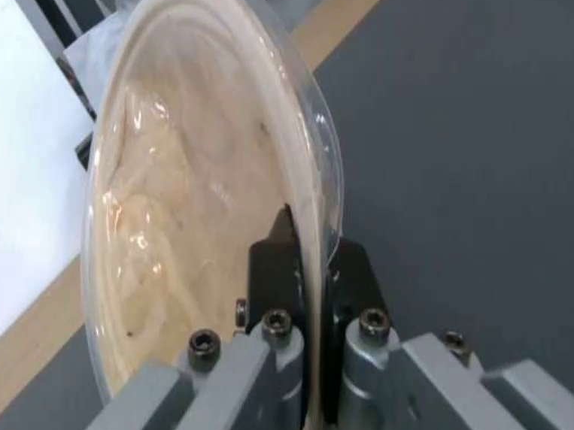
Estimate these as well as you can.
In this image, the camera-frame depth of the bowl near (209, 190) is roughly 19 centimeters.
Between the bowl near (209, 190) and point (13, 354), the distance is 42 centimeters.
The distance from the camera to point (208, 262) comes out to 19 centimeters.
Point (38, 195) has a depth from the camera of 51 centimeters.
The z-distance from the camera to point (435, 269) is 18 centimeters.
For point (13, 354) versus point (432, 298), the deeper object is point (13, 354).
